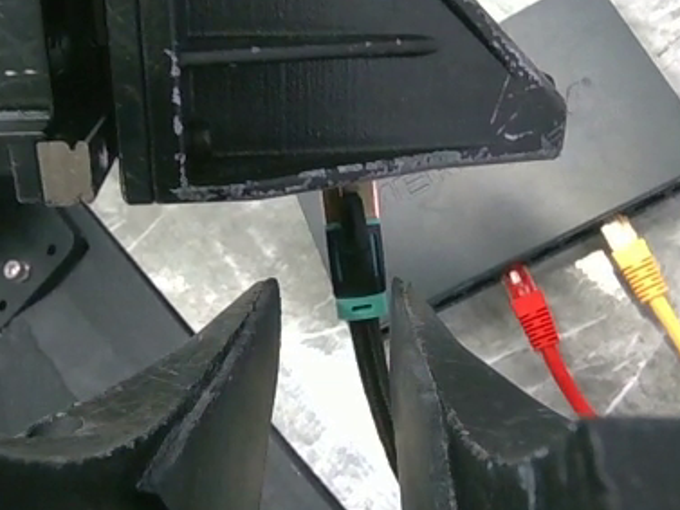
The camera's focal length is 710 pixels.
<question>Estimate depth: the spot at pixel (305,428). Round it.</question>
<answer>32 cm</answer>
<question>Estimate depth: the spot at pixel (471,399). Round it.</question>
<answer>9 cm</answer>
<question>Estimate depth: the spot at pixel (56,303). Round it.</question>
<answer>38 cm</answer>
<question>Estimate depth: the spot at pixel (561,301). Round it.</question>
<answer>29 cm</answer>
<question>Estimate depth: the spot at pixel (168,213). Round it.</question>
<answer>37 cm</answer>
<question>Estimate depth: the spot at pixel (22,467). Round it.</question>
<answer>4 cm</answer>
